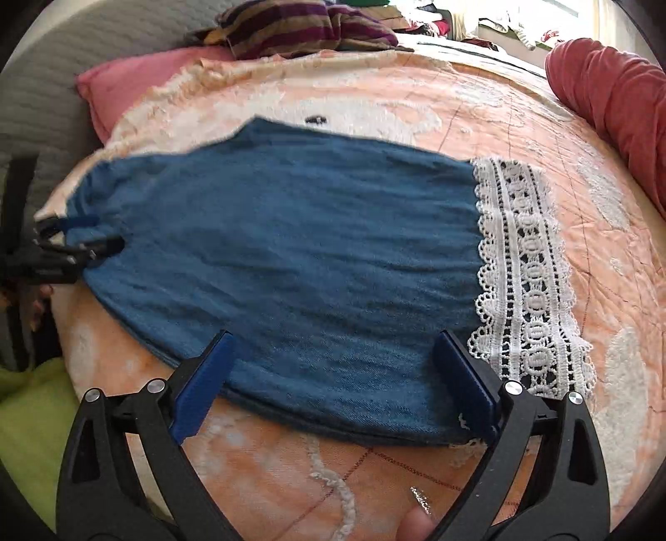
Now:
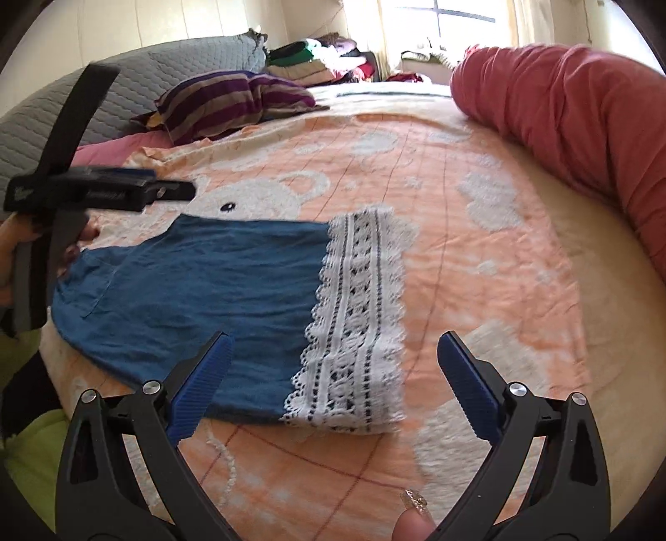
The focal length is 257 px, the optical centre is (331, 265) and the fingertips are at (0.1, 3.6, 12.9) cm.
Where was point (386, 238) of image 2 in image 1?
[545, 201]
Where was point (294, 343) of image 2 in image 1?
[457, 321]
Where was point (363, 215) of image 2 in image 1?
[513, 165]
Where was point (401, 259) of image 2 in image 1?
[559, 230]
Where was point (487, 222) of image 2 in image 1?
[607, 215]
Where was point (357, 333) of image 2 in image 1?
[539, 318]
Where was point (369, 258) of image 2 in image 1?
[536, 220]
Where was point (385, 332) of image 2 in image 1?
[565, 322]
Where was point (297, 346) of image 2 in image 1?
[462, 326]
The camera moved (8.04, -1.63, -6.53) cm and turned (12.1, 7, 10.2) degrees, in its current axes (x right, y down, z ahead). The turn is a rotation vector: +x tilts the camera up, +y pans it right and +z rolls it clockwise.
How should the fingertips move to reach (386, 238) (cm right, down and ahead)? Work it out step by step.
In image 1: (545, 201)
Lens distortion: too large to triangulate
Depth: about 22.7 cm
Right of the camera = (x - centre x) * depth / focal length = (386 - 331) * 22.7 / 257 = 4.9 cm
Down from the camera = (y - centre y) * depth / focal length = (238 - 265) * 22.7 / 257 = -2.4 cm
Offset = (right, down, depth) - fingertips = (4.9, -2.4, 22.7) - (0.1, 3.6, 12.9) = (4.8, -6.0, 9.8) cm
Between the fingers? no
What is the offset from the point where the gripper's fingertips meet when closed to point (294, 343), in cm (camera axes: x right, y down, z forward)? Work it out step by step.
In image 1: (457, 321)
Lens distortion: too large to triangulate
Depth: about 17.3 cm
Right of the camera: about -2.6 cm
Down from the camera: about 5.5 cm
Offset = (right, down, depth) - fingertips = (-2.6, 5.5, 17.3) - (0.1, 3.6, 12.9) = (-2.7, 1.9, 4.4) cm
Between the fingers? no
